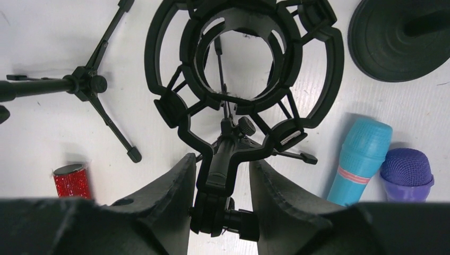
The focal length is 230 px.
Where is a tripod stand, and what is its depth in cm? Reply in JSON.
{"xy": [83, 83], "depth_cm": 27.3}
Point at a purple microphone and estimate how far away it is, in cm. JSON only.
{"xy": [407, 176], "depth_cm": 24.9}
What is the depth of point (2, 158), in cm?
36.5
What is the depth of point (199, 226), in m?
0.11
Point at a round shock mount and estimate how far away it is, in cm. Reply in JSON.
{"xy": [255, 18], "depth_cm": 10.2}
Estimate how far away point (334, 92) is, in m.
0.11
